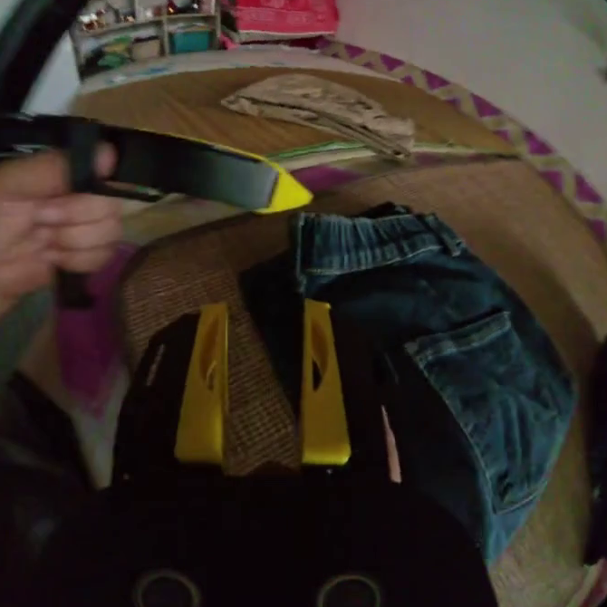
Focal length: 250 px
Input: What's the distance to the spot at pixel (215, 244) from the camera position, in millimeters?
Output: Somewhere near 320 millimeters.
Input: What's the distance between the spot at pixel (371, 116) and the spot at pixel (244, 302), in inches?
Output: Around 26.0 inches, point to point.
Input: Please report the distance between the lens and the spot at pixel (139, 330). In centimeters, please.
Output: Depth: 24.5 centimeters.
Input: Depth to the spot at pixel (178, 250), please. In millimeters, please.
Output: Roughly 304 millimeters from the viewpoint.
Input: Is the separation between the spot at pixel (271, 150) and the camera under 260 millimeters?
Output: No
